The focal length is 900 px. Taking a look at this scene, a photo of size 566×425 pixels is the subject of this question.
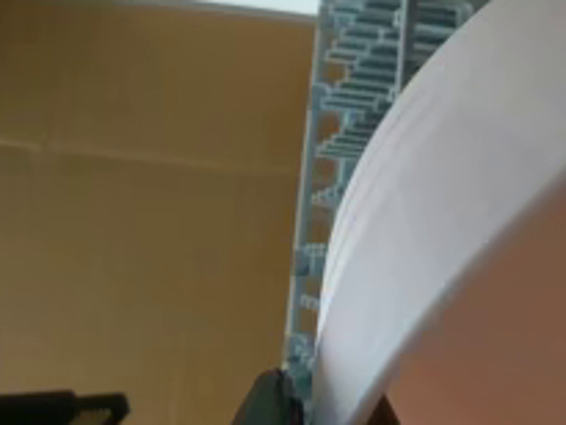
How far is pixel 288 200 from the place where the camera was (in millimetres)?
1220

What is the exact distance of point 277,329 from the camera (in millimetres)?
1210

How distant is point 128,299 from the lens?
1.20m

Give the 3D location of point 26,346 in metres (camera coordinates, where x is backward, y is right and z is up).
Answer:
(-1.189, -0.331, -0.170)

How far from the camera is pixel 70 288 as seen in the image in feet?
3.92

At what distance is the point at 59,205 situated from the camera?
47.20 inches

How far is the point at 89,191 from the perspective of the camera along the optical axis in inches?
47.34

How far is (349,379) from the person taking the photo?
80 millimetres

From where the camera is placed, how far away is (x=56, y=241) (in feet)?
3.93

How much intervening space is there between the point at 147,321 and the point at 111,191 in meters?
0.18

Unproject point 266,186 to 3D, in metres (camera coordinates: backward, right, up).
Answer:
(-1.219, -0.022, 0.038)

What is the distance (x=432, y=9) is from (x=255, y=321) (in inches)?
28.54

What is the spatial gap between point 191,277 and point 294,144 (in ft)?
0.73

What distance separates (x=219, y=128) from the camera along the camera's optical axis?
121.7cm

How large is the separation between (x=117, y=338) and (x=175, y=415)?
0.12 meters

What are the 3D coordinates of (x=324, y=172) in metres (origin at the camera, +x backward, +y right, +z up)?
(-1.028, 0.048, 0.047)

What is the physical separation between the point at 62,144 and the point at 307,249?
0.40 m
